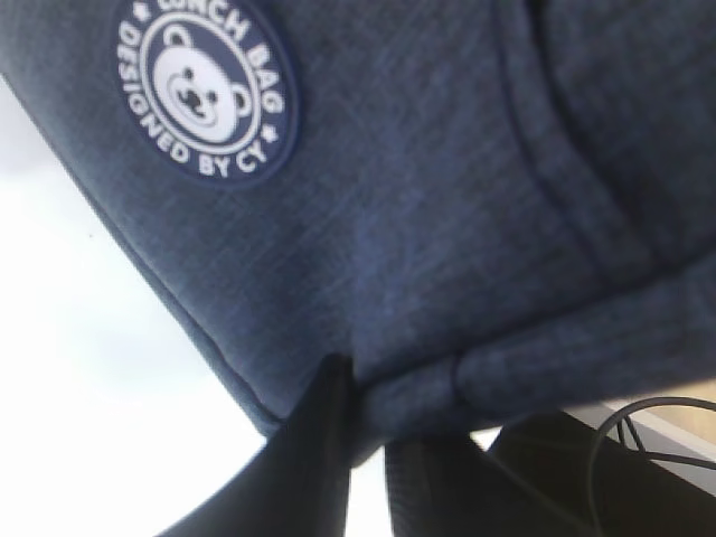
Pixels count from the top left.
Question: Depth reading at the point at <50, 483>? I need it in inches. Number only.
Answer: 5.1

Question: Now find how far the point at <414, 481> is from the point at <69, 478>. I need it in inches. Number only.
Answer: 3.8

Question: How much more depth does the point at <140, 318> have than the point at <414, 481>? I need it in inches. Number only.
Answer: 2.7

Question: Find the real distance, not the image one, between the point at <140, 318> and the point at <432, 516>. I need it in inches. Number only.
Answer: 4.0

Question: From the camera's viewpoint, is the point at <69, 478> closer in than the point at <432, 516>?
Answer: No

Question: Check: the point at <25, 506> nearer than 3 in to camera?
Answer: No

